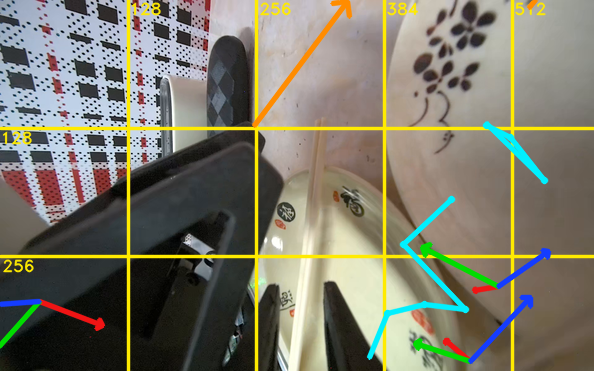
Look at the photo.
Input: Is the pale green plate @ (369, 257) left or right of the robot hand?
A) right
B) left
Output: A) right
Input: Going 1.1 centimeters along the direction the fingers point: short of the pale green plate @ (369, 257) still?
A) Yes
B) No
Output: A) Yes
